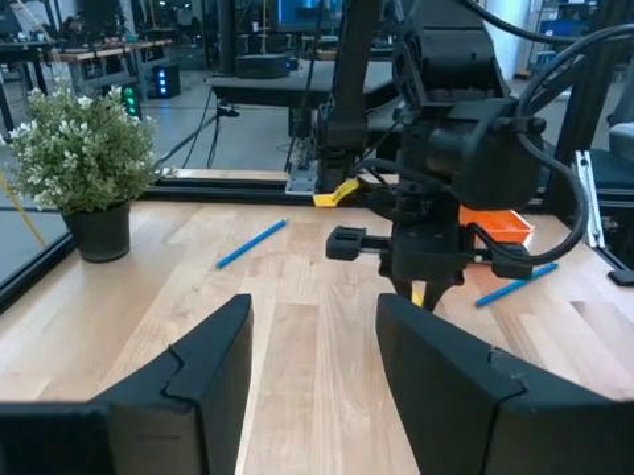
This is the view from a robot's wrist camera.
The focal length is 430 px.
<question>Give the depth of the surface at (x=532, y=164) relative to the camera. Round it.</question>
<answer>It's about 12 inches away.</answer>
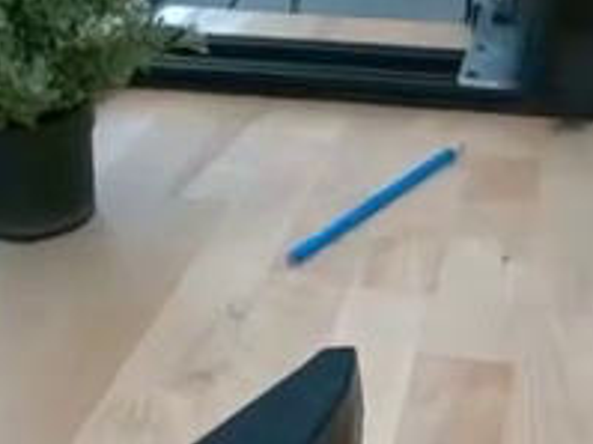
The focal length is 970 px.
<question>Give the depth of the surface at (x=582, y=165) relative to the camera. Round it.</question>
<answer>It's about 25 inches away.</answer>
